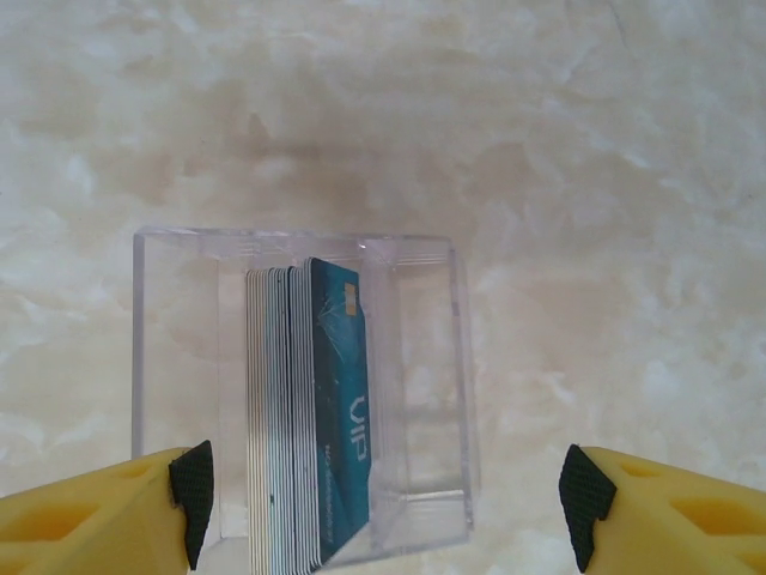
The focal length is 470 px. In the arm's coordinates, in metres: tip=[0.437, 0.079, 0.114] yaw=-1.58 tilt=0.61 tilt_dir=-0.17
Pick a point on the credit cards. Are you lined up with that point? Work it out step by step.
Credit cards: at (340, 407)
Spot straight below the gripper: (363, 430)
Error right in the image ≈ -0.008 m
Error up in the image ≈ 0.008 m
Image right, in the arm's axes = (cos(yaw), sin(yaw)) = (cos(-1.58), sin(-1.58)) = (-0.009, -1.000)
Image up, in the arm's axes = (-sin(yaw), cos(yaw)) = (1.000, -0.009)
Move = error right * image right + error up * image up = -0.008 * (-0.009, -1.000) + 0.008 * (1.000, -0.009) = (0.008, 0.008) m
Goal = tip + move = (0.437, 0.079) + (0.008, 0.008) = (0.445, 0.087) m
Length of the move = sqrt(0.008^2 + 0.008^2) = 0.011 m
Lined up (within 0.02 m)? 0.011 < 0.02, so yes
